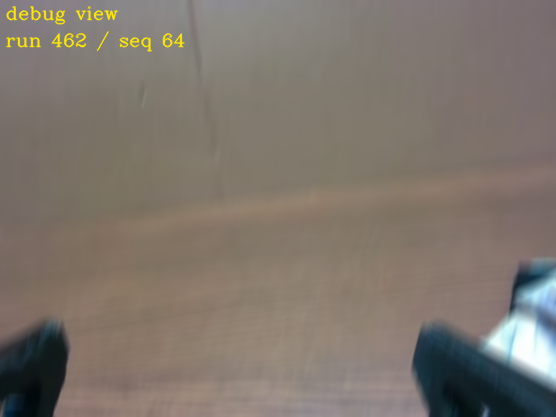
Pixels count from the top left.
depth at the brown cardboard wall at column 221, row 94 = 56.9 cm
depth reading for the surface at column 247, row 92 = 56.8 cm
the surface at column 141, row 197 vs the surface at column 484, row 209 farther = the surface at column 141, row 197
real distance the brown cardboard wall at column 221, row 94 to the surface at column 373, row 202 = 27.9 cm
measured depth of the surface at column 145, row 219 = 62.5 cm
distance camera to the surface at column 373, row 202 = 56.5 cm
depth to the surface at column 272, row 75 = 55.9 cm
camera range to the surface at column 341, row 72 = 55.7 cm
